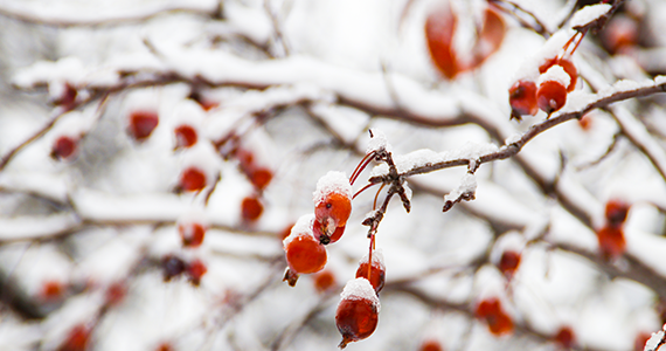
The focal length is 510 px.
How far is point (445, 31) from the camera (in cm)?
19.2
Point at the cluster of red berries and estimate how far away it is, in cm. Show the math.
Pixel: (614, 229)
Edge pixels: (610, 259), (617, 200)
Apparent size = sqrt((617 - 610)^2 + (259 - 200)^2) = 59 px
Physical size: about 2.2 cm
Distance from the camera = focal length * physical size / apparent size = 510 * 2.2 / 59 = 19.0 cm
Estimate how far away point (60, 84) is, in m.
0.17
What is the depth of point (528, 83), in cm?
11.6
